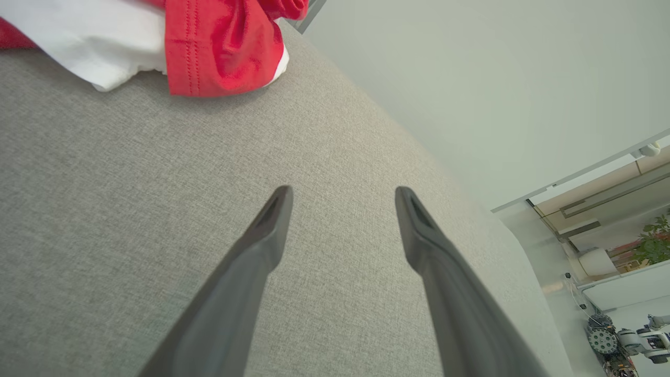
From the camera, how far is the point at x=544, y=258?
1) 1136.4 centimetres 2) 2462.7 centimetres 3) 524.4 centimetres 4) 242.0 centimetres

4)

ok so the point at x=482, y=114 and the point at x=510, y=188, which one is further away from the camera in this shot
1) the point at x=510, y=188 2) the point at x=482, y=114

1)

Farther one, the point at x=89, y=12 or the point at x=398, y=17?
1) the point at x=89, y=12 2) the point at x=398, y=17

2)

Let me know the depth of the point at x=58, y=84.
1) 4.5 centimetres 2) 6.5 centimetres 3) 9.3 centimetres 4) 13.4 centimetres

4)

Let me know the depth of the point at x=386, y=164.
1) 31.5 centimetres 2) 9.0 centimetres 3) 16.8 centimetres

1)

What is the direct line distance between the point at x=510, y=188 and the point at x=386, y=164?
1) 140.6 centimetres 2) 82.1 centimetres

2)

